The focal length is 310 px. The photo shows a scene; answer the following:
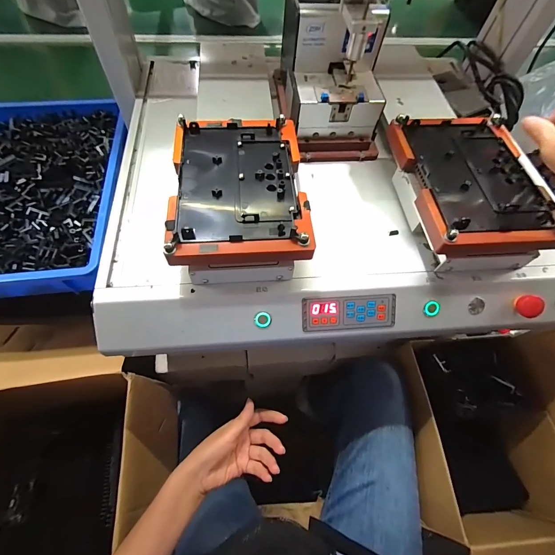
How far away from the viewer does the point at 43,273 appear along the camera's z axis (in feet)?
1.490

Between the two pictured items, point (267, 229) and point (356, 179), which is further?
point (356, 179)

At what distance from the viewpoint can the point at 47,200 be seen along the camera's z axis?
22.30 inches

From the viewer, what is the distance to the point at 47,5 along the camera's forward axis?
0.968 m

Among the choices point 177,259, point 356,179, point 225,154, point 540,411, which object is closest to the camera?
point 177,259

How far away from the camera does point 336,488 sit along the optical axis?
1.826ft

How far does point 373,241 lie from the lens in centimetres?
41.8

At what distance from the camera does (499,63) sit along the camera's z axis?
54.3cm

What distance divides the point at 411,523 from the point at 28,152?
0.965 meters

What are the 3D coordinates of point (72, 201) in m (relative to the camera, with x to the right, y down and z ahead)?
(-0.384, -0.143, 0.558)

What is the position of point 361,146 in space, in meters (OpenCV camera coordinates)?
(0.131, -0.207, 0.485)

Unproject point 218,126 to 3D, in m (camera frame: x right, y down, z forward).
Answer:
(-0.081, -0.207, 0.413)

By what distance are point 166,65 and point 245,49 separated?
0.157 metres

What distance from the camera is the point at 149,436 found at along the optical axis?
0.525 meters

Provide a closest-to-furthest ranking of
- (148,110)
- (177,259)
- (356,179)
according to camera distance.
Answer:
(177,259)
(356,179)
(148,110)

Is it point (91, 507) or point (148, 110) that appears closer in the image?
point (148, 110)

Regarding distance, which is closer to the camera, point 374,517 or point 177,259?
point 177,259

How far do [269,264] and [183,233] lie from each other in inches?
3.95

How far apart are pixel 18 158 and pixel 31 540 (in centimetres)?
75.2

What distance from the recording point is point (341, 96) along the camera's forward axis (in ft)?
1.422

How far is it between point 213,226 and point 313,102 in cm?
24.2

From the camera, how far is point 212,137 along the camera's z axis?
40.4 cm

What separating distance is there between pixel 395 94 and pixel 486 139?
179mm
